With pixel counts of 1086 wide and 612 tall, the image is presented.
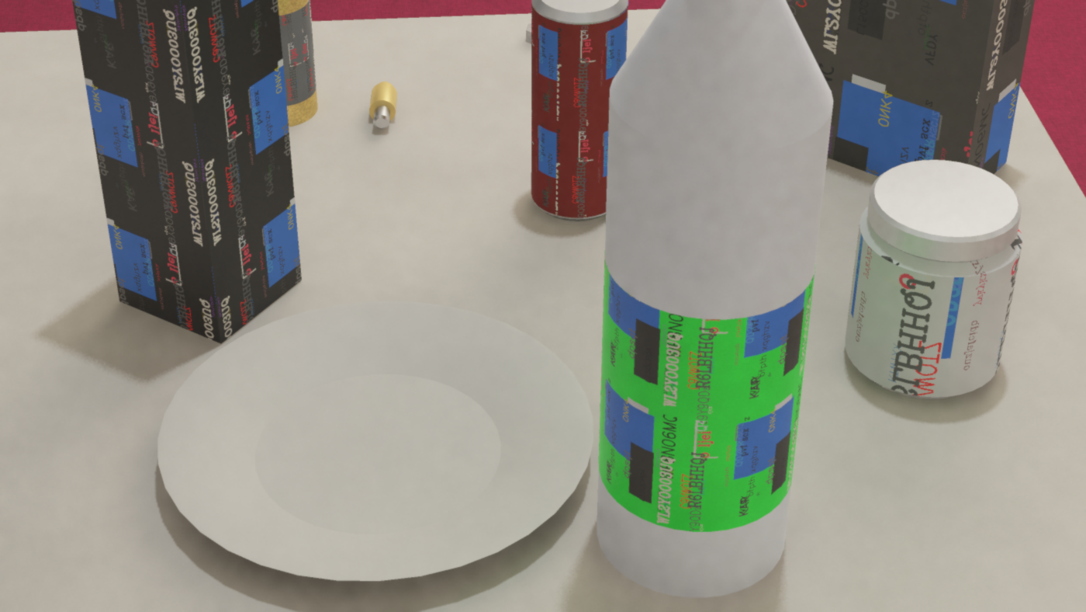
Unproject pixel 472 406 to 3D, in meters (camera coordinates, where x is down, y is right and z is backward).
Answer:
(0.051, -0.035, -0.947)

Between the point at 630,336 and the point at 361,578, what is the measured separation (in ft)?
0.54

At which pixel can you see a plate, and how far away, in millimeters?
(375, 440), 925 millimeters

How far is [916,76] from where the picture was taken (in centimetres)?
108.0

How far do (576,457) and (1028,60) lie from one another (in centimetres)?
187.5

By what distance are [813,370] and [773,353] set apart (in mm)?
211

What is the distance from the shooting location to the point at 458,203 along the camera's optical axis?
110.5 cm

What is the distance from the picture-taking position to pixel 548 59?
1031 millimetres

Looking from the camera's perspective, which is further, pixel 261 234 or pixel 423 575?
pixel 261 234

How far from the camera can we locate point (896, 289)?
923 millimetres

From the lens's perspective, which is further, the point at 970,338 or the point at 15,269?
the point at 15,269

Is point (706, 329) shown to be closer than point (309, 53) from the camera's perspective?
Yes

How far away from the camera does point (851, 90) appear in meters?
1.11

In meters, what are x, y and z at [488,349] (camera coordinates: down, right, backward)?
(0.023, -0.028, -0.969)

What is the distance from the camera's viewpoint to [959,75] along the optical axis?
1062mm

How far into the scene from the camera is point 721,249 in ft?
2.41

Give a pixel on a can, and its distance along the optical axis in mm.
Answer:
(573,102), 1040 mm

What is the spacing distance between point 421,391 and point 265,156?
146 mm

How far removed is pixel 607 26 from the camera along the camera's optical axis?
1017 millimetres
